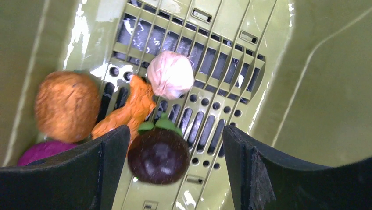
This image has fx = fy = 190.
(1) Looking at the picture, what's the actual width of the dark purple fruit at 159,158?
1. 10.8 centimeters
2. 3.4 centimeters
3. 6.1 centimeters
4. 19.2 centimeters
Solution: 3.
